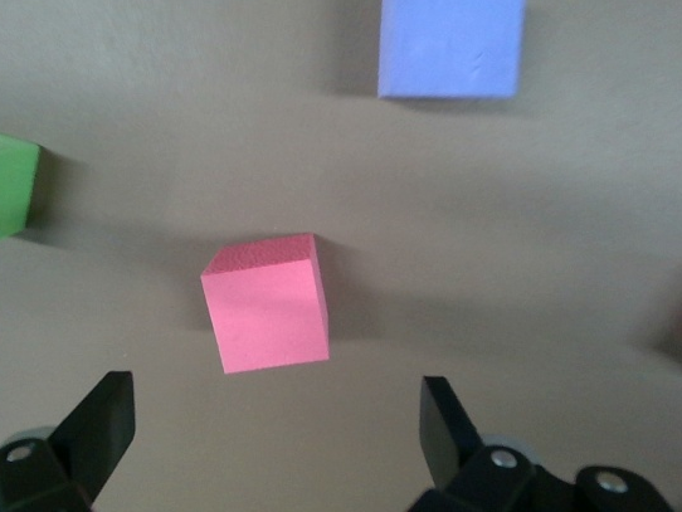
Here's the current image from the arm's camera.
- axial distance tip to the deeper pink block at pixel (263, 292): 10.2 cm
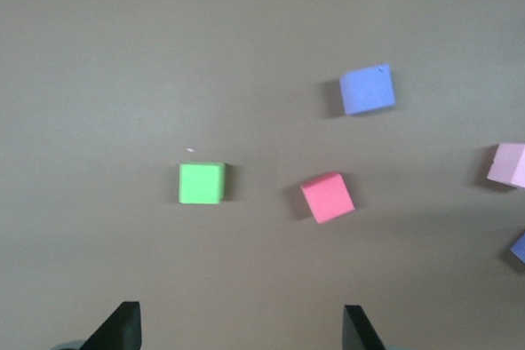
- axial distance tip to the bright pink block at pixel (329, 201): 36.9 cm
